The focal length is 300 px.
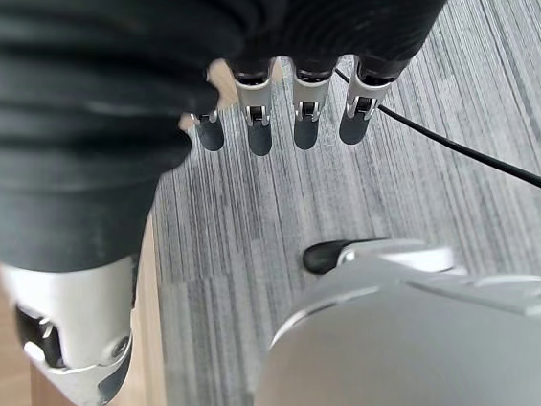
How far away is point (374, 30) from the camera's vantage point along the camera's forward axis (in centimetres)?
7.9

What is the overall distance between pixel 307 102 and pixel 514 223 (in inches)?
21.18

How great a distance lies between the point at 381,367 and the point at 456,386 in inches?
1.12

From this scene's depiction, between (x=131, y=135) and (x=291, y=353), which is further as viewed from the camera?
(x=291, y=353)

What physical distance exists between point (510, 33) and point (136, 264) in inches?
31.19

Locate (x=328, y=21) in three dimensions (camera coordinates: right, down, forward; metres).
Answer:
(0.013, -0.042, 0.072)

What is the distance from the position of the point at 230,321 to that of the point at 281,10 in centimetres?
58.6

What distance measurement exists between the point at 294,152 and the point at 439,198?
27.8 cm

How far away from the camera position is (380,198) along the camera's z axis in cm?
58.1

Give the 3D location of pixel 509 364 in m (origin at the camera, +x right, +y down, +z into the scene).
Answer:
(0.095, 0.064, 0.123)

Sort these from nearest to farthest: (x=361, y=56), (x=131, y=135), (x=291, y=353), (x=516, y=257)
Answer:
(x=131, y=135) < (x=361, y=56) < (x=291, y=353) < (x=516, y=257)

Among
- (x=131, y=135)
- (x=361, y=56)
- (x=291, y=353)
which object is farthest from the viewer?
(x=291, y=353)

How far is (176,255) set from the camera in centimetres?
62.9

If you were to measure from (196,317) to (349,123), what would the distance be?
1.785 ft

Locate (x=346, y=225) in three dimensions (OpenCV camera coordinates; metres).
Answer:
(0.142, 0.043, 0.579)

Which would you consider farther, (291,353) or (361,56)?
(291,353)

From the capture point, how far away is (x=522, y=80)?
0.583m

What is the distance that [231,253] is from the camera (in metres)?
0.605

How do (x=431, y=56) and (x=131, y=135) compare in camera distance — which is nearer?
(x=131, y=135)

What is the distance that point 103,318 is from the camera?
0.071 meters

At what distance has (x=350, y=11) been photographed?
70 mm

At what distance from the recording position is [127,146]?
5.3cm

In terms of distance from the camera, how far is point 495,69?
0.597 m
